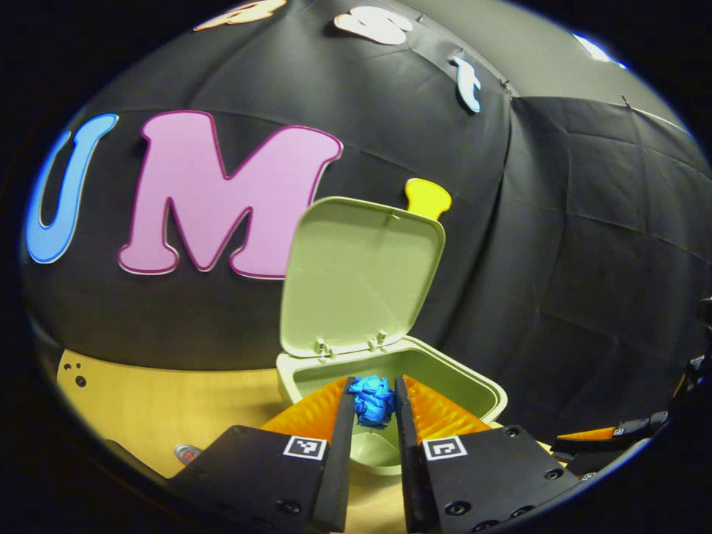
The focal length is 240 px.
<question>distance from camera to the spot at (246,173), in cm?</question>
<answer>34.2 cm</answer>
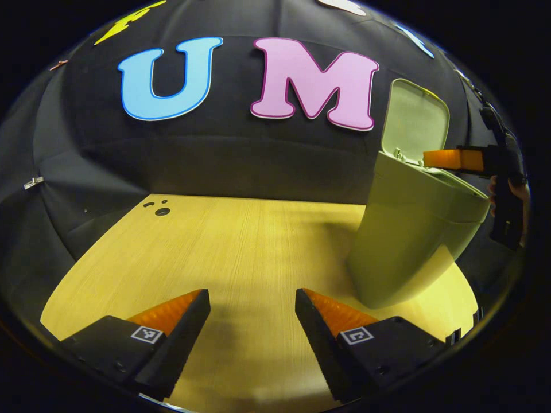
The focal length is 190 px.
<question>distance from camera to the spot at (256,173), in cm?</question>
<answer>57.0 cm</answer>
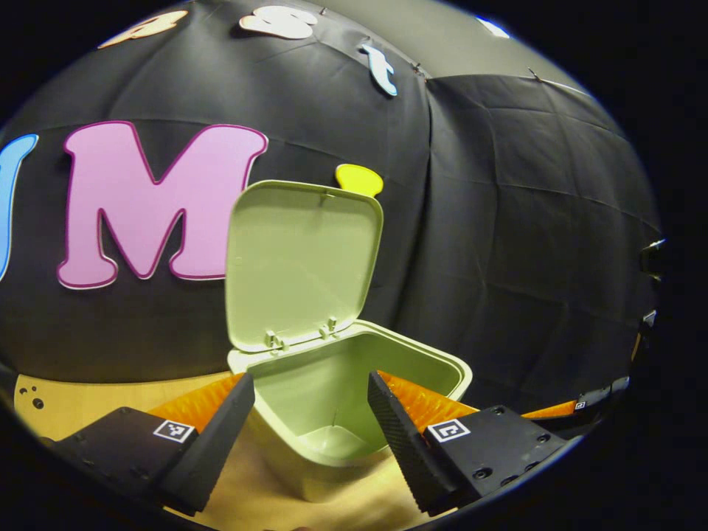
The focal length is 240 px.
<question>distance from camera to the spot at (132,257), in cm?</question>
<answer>25.5 cm</answer>
